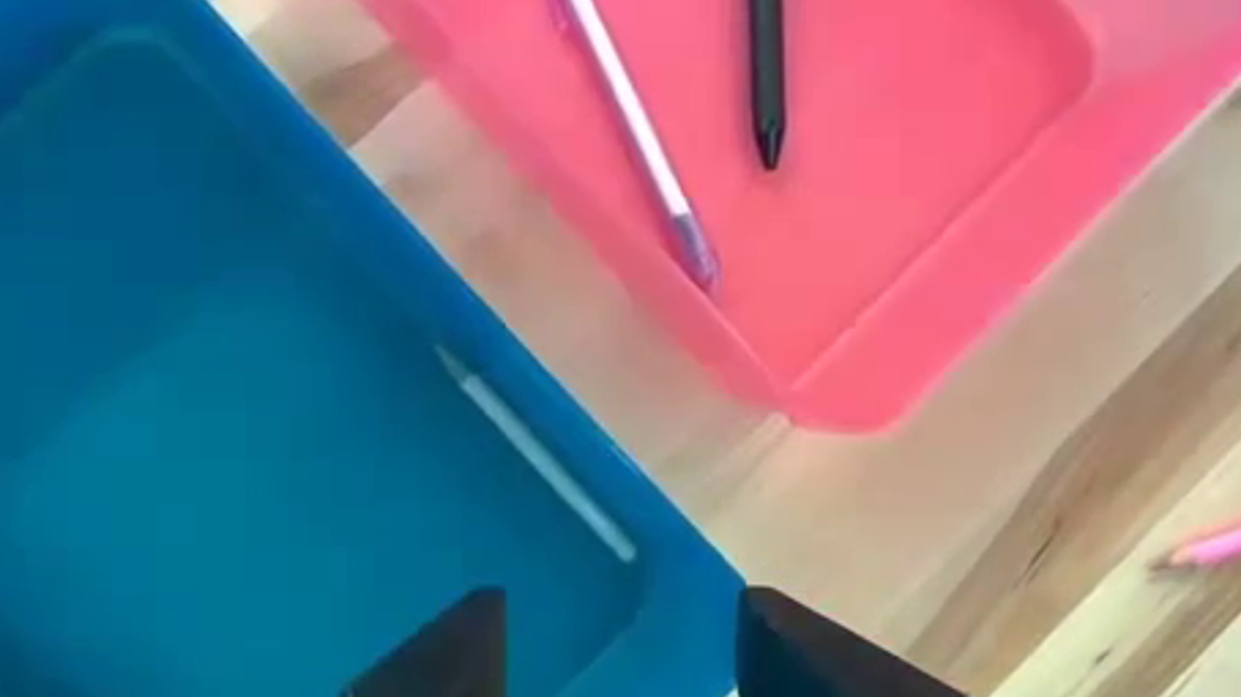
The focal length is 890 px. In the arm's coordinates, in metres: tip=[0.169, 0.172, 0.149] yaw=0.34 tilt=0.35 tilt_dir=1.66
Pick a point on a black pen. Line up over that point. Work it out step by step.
Black pen: at (766, 77)
Going straight down, the gripper lands at: (541, 534)
Error right in the image ≈ 0.069 m
Error up in the image ≈ 0.140 m
Image right, in the arm's axes = (cos(yaw), sin(yaw)) = (cos(0.34), sin(0.34)) = (0.943, 0.333)
Image up, in the arm's axes = (-sin(yaw), cos(yaw)) = (-0.333, 0.943)
Move = error right · image right + error up · image up = 0.069 · (0.943, 0.333) + 0.140 · (-0.333, 0.943) = (0.018, 0.155) m
New position = tip + move = (0.169, 0.172) + (0.018, 0.155) = (0.187, 0.327) m
Length of the move = √(0.018² + 0.155²) = 0.156 m
Lined up before moving (within 0.02 m)? 0.156 ≥ 0.02, so no
